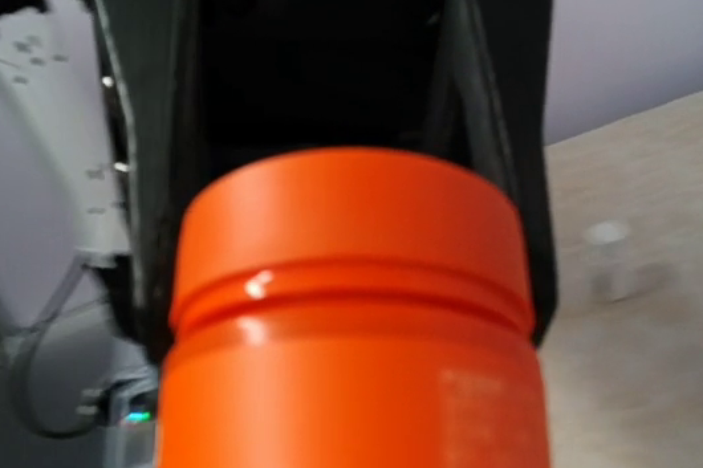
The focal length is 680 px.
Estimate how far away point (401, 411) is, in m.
0.065
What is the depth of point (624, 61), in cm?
80.0
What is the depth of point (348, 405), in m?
0.065
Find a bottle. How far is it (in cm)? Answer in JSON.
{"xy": [353, 412], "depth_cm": 6.5}
